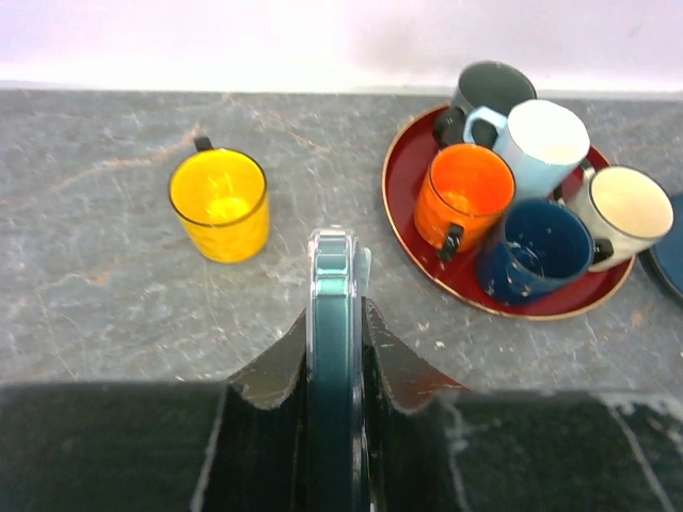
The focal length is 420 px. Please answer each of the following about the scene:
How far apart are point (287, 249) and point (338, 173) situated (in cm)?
11.9

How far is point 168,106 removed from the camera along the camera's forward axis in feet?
1.740

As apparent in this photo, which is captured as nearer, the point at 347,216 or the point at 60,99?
the point at 347,216

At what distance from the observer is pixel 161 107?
529mm

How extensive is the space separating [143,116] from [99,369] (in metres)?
0.313

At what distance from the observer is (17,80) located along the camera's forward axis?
0.529 metres

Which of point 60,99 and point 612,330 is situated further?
point 60,99

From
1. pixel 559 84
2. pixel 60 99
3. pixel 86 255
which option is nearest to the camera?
pixel 86 255

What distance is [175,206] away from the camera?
0.370m

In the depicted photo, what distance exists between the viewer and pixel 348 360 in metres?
0.090

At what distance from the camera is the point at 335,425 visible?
87mm

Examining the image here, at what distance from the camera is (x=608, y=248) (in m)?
0.402

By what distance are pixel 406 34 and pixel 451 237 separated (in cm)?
30.7

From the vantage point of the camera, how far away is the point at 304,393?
0.072 metres

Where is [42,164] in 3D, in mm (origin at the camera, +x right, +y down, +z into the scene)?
(-351, -107, 475)

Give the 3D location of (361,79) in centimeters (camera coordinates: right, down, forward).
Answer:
(1.9, -25.0, 58.5)

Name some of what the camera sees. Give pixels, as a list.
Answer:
- clear case (332, 288)

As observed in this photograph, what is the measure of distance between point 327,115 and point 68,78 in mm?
338
